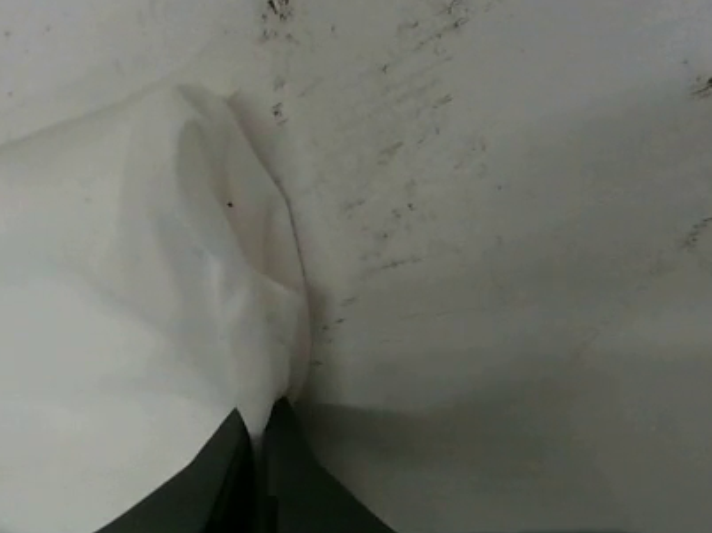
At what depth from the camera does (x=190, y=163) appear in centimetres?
13.2

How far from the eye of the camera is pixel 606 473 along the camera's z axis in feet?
0.363

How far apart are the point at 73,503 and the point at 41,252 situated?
8.5cm

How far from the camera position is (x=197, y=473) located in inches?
3.90

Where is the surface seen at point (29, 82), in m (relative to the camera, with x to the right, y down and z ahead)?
(-0.080, -0.045, 0.167)

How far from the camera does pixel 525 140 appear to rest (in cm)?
10.4

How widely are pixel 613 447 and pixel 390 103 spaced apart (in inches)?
2.51

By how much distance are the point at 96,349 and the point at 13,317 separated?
0.130 ft

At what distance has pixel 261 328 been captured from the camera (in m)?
0.134

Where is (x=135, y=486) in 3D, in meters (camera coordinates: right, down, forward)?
(-0.061, 0.061, 0.185)

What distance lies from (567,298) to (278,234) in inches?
2.13

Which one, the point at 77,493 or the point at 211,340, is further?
the point at 77,493

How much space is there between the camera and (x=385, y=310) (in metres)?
0.126

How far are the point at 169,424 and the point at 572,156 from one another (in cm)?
11.6

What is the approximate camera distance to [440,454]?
0.128 meters

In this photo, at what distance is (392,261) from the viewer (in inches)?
4.81

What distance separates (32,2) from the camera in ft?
0.517

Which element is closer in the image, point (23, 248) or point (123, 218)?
point (123, 218)

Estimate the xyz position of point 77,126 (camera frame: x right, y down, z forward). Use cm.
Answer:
(-6.5, -3.3, 16.0)

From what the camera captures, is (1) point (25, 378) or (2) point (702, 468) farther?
(1) point (25, 378)

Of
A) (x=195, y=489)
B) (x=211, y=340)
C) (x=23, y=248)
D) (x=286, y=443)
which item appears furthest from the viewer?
(x=23, y=248)

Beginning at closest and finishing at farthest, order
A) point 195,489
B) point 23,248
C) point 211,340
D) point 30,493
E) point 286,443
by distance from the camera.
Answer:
point 195,489
point 286,443
point 211,340
point 23,248
point 30,493

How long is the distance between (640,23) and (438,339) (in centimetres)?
5.5
